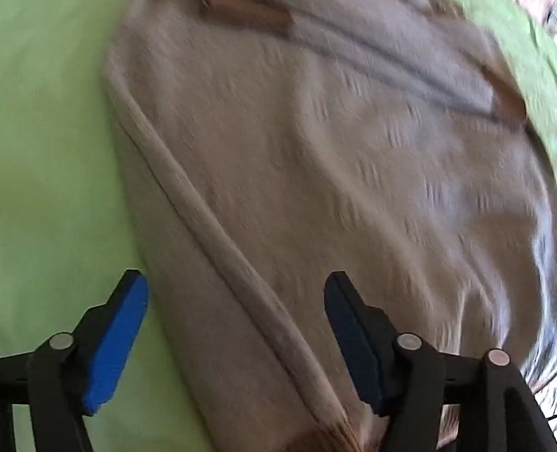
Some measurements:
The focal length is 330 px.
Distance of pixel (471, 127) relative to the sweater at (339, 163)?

Around 195 mm

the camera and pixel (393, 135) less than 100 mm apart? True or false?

False

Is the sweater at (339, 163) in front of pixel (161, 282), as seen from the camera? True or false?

False

